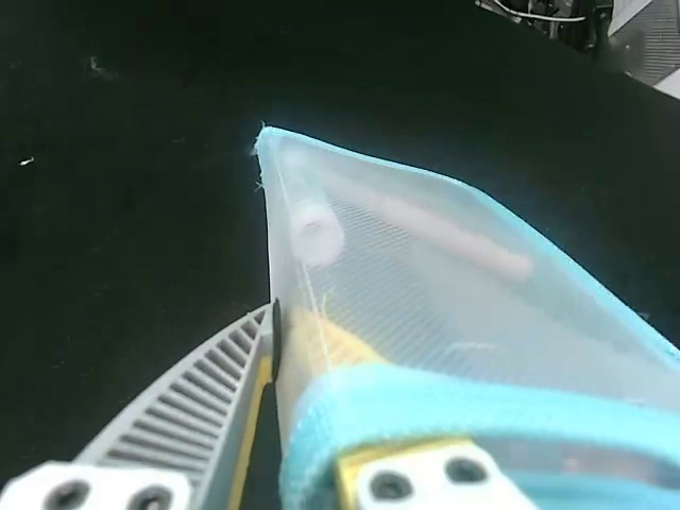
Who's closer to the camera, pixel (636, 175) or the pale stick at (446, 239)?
The pale stick at (446, 239) sits closer.
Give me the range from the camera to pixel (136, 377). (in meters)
0.26 meters or so.
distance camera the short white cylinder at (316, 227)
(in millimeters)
203 millimeters from the camera.
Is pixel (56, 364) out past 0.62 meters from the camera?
No
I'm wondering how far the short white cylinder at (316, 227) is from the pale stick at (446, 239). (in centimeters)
approx 6 centimeters
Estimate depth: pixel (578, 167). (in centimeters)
39 centimeters from the camera.
